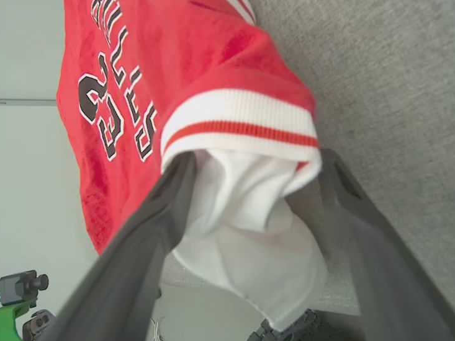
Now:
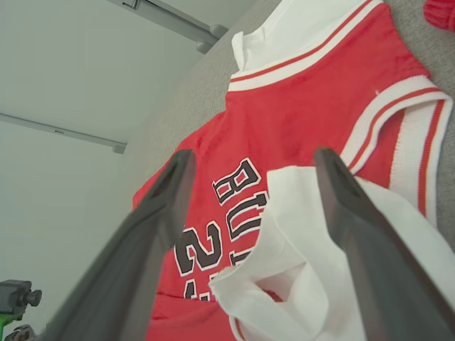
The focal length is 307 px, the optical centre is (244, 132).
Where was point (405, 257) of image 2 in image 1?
on the gripper
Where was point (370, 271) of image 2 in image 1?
on the gripper
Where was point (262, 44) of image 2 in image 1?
out of view
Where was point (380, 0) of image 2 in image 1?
out of view
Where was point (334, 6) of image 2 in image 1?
out of view
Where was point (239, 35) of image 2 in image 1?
out of view
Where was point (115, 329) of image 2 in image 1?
on the gripper
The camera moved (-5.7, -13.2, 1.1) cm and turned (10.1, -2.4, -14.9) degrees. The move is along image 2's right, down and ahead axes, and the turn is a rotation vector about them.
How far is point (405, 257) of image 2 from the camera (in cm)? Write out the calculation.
Same point in image 1: it moves with the camera, so can't triangulate
Depth by eye ≈ 6.4 cm
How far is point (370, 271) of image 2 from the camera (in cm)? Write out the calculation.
Same point in image 1: it moves with the camera, so can't triangulate
Depth by eye ≈ 6.6 cm
